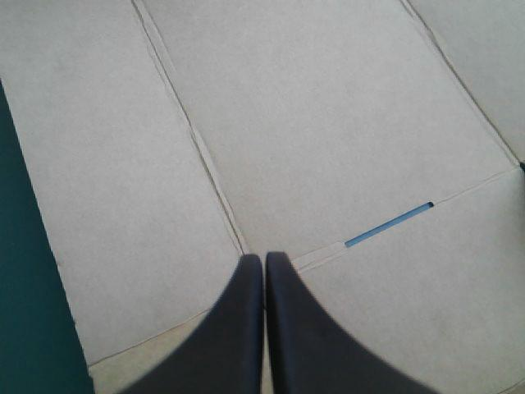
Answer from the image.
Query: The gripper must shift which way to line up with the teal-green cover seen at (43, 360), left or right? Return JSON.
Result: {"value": "left"}
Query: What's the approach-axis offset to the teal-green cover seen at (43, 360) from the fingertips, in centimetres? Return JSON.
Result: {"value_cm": 8.7}
